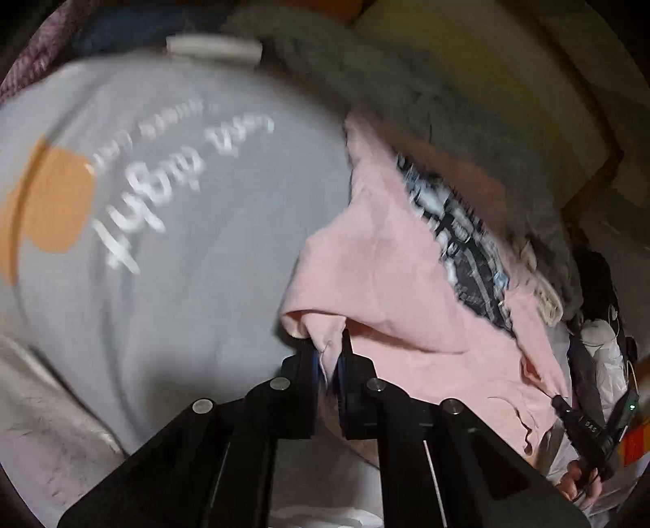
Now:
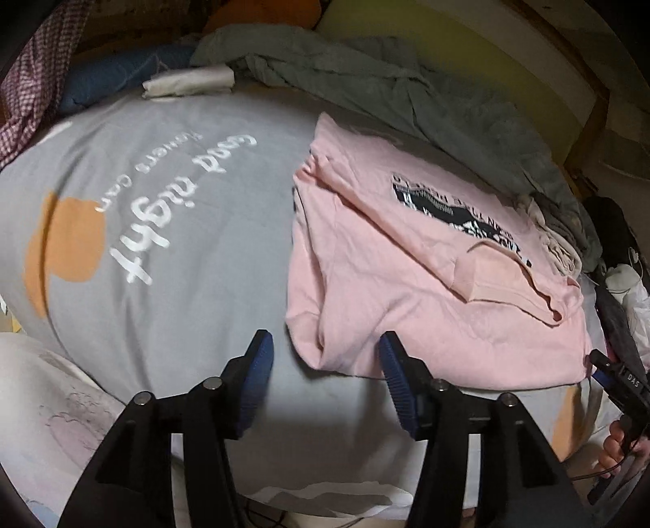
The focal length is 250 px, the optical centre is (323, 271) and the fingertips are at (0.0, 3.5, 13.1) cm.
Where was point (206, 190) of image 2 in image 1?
[214, 171]
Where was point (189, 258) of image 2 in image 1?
[184, 249]
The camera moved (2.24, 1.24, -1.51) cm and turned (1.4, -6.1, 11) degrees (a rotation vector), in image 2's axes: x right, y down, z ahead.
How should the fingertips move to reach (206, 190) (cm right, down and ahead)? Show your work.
Match in image 1: (214, 171)
Lens distortion: noticeable, but triangulation still works here
Without the rotation = (214, 171) rotated by (-1.4, 6.1, -11) degrees = (230, 201)
Shift in x = 230 - 206 = 24 px
Pixels from centre = 230 - 323 = -93 px
Depth = (focal length · move right - pixels from centre · move ahead) / shift = (250 · 2.24 - (-93) · (-1.51)) / 24 = (560 - 140.43) / 24 = 419.57 / 24 = 17.5 cm
Right of the camera ≈ -9.3 cm
Down from the camera ≈ -6.4 cm
Offset = (right, down, depth) - fingertips = (-9.3, -6.4, 17.5) - (0.0, 3.5, 13.1) = (-9.3, -9.9, 4.4) cm
Would closing now pinch that exact spot? no
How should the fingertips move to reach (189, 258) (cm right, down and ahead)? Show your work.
Match in image 1: (184, 249)
Lens distortion: noticeable, but triangulation still works here
Without the rotation = (184, 249) rotated by (-1.4, 6.1, -11) degrees = (216, 279)
Shift in x = 216 - 189 = 27 px
Pixels from centre = 216 - 323 = -107 px
Depth = (focal length · move right - pixels from centre · move ahead) / shift = (250 · 2.24 - (-107) · (-1.51)) / 27 = (560 - 161.57) / 27 = 398.43 / 27 = 14.8 cm
Right of the camera ≈ -8.9 cm
Down from the camera ≈ -0.9 cm
Offset = (right, down, depth) - fingertips = (-8.9, -0.9, 14.8) - (0.0, 3.5, 13.1) = (-8.9, -4.4, 1.7) cm
Would closing now pinch that exact spot? no
